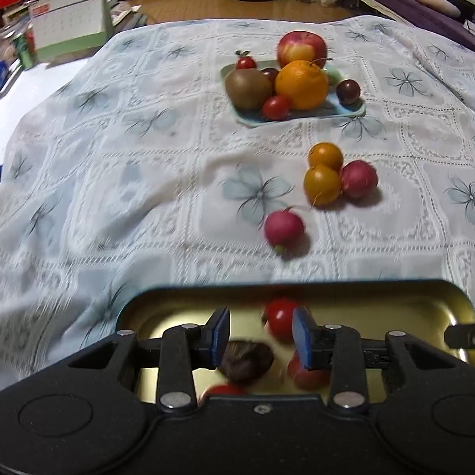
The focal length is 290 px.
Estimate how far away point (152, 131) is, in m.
0.311
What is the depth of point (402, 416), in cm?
5.1
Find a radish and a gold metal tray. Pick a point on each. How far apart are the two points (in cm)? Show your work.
Radish: pixel (284, 229), depth: about 24.9 cm
Gold metal tray: pixel (399, 307), depth: about 24.9 cm
Gap across the image: about 12.9 cm
Depth gap = 24.9 - 24.9 = 0.0 cm
Total distance = sqrt(gap across the image^2 + depth gap^2) = sqrt(12.9^2 + 0.0^2) = 12.9 cm
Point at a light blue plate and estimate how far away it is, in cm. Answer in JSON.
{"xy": [312, 112], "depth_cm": 36.3}
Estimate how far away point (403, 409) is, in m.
0.053
